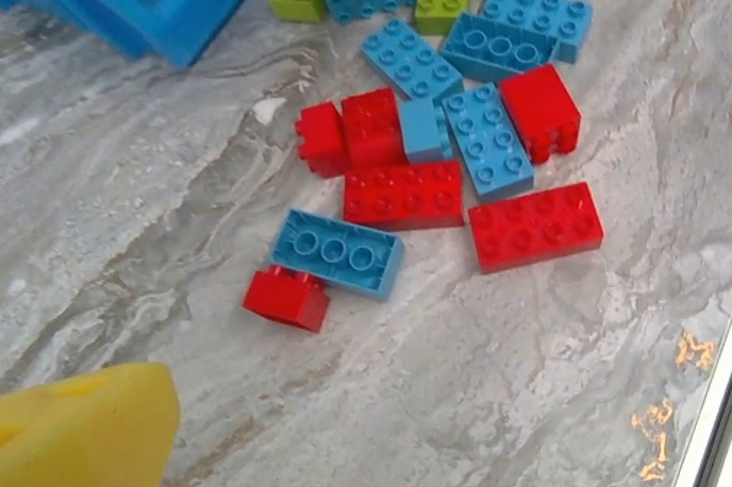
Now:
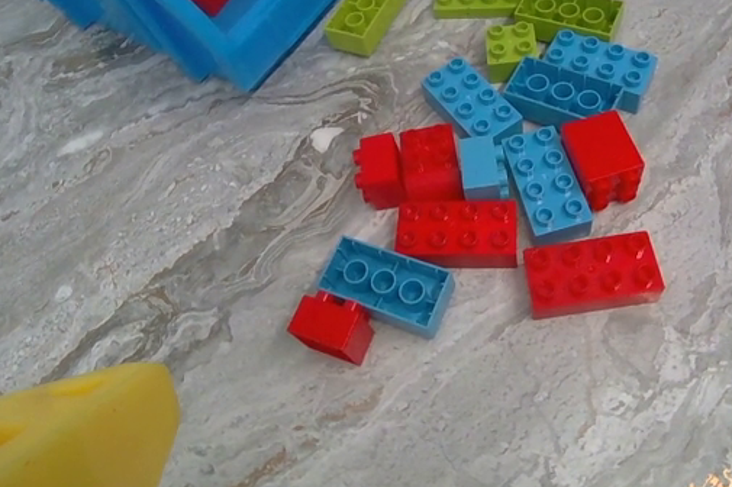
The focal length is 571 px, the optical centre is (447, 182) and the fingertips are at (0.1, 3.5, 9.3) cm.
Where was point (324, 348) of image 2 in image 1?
[281, 319]
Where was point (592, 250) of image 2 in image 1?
[533, 204]
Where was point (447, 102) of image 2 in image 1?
[385, 65]
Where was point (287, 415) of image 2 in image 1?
[252, 385]
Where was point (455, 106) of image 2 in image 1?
[394, 69]
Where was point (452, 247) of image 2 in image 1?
[399, 211]
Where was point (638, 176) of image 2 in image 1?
[576, 127]
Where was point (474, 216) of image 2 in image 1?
[419, 179]
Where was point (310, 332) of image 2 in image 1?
[265, 306]
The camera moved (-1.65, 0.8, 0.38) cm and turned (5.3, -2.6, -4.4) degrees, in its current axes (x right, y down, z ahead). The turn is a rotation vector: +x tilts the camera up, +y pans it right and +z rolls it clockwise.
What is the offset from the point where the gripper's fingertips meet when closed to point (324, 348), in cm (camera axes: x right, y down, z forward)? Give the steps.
In image 1: (281, 319)
Lens distortion: small
With the camera's turn undone = (281, 319) rotated by (-5.3, 2.6, 4.4) degrees = (293, 362)
Shift in x = 293 - 324 = -31 px
Pixels from centre = 293 - 447 = -154 px
Depth = (focal length * move right - pixels from centre * move ahead) / shift = (571 * (-1.65) - (-154) * 0.38) / (-31) = (-942.15 - (-58.52)) / (-31) = -883.63 / (-31) = 28.5 cm
Right of the camera = (x - centre x) * depth / focal length = (324 - 447) * 28.5 / 571 = -6.1 cm
Down from the camera = (y - centre y) * depth / focal length = (348 - 182) * 28.5 / 571 = 8.3 cm
Offset = (right, down, depth) - fingertips = (-6.1, 8.3, 28.5) - (0.1, 3.5, 9.3) = (-6.2, 4.8, 19.2) cm
Would the fingertips close on that exact spot? no
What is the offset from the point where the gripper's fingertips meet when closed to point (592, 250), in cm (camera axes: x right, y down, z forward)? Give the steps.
In image 1: (533, 204)
Lens distortion: small
With the camera's turn undone = (533, 204) rotated by (-5.3, 2.6, 4.4) degrees = (557, 265)
Shift in x = 557 - 592 = -35 px
Pixels from centre = 557 - 447 = 110 px
Depth = (focal length * move right - pixels from centre * move ahead) / shift = (571 * (-1.65) - 110 * 0.38) / (-35) = (-942.15 - 41.8) / (-35) = -983.95 / (-35) = 28.1 cm
Right of the camera = (x - centre x) * depth / focal length = (592 - 447) * 28.1 / 571 = 7.1 cm
Down from the camera = (y - centre y) * depth / focal length = (250 - 182) * 28.1 / 571 = 3.3 cm
Offset = (right, down, depth) - fingertips = (7.1, 3.3, 28.1) - (0.1, 3.5, 9.3) = (7.0, -0.2, 18.8) cm
Would the fingertips close on that exact spot? no
